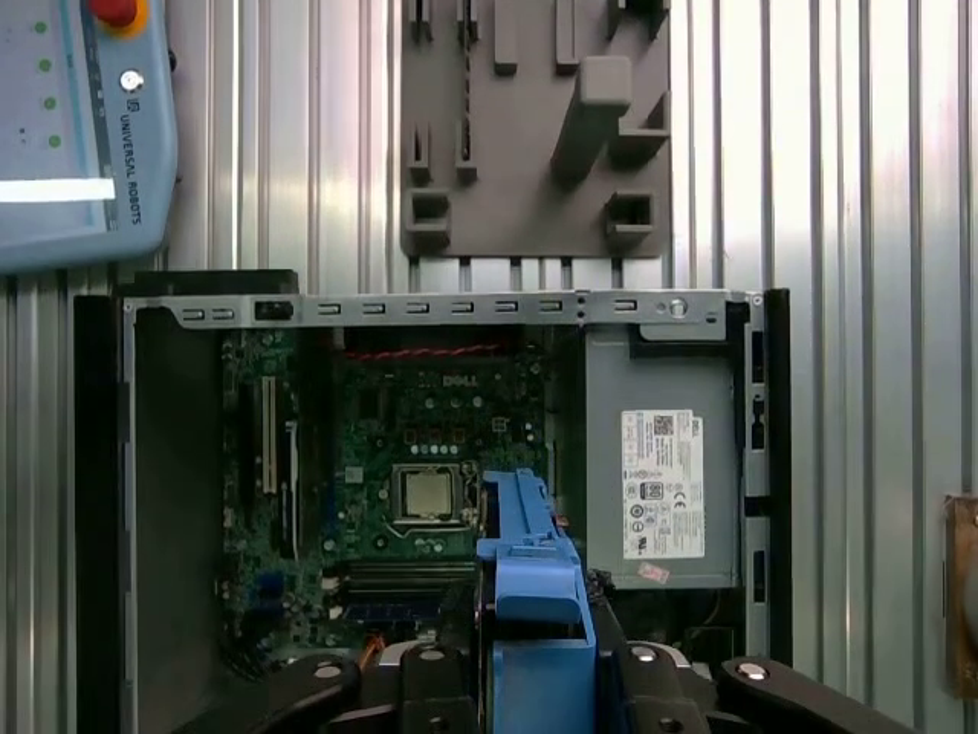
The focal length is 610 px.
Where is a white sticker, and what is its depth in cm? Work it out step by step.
Location: (659, 457)
Endpoints: (661, 410), (663, 556)
Size in pixels = √((663 − 661)² + (556 − 410)²) = 146 px
Real size ≈ 7.7 cm
Depth = focal length × real size / size in pixels = 610 × 7.7 / 146 = 32.2 cm
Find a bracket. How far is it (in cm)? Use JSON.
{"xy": [527, 589], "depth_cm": 13.0}
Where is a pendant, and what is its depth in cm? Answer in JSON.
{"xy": [77, 123], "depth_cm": 43.7}
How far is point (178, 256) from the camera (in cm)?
46.9
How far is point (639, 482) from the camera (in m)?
0.315
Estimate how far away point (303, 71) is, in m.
0.471
